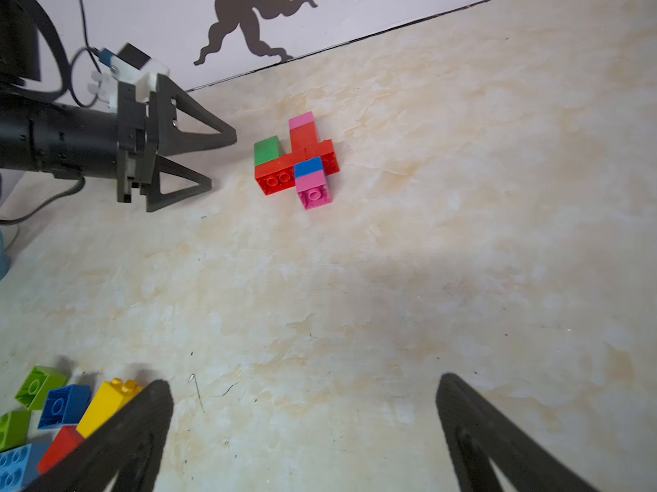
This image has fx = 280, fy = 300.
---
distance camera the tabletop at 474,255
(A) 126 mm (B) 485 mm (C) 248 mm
C

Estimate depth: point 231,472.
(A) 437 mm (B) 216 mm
B

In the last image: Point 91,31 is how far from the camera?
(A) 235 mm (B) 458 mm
B

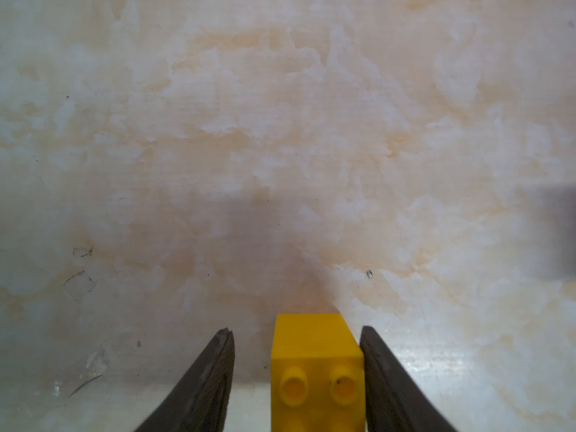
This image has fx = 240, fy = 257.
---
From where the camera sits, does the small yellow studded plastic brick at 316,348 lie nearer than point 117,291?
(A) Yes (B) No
A

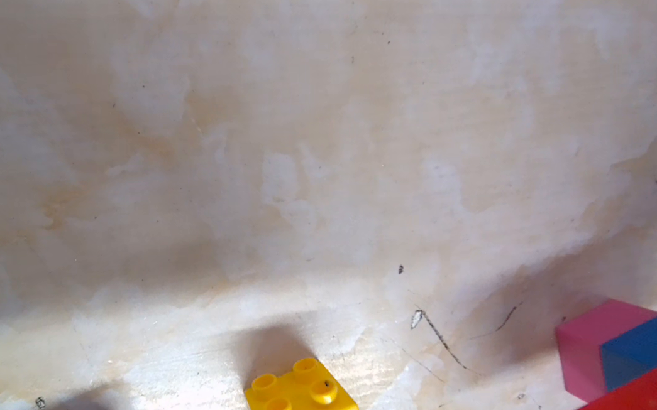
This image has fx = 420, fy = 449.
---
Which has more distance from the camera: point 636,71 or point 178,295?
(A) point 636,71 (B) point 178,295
A

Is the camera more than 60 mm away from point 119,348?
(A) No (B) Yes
B

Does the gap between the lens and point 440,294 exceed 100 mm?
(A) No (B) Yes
B

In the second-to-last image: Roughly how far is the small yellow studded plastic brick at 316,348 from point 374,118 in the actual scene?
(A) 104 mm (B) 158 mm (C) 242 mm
A

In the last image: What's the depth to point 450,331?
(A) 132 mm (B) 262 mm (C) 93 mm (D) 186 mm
D

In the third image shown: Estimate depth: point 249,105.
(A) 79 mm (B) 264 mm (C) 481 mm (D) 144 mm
D

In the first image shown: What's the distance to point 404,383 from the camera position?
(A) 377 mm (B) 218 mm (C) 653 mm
B

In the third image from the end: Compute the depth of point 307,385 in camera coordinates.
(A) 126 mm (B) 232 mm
B

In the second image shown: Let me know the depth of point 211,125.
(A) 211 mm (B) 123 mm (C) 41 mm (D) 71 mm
B

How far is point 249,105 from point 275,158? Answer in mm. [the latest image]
19 mm

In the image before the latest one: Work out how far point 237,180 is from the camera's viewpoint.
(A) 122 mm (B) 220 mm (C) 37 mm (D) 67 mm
A

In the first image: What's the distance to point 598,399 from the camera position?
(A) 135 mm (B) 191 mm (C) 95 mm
B

